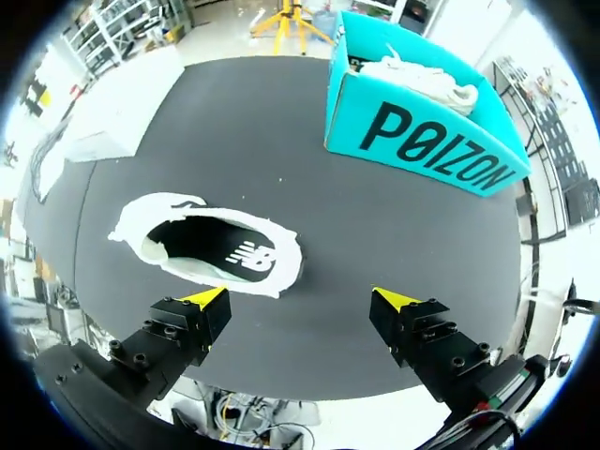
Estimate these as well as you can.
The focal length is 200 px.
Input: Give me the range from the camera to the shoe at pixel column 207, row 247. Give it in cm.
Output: Close to 21.9cm.
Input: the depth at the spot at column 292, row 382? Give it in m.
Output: Maybe 0.228m.
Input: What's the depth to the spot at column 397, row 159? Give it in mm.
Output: It's about 285mm away.
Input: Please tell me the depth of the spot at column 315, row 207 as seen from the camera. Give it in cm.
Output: I'd say 28.7cm.
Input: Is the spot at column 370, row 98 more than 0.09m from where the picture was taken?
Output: Yes.
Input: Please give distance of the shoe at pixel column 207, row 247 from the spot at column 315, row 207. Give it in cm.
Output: Estimated: 15.8cm.
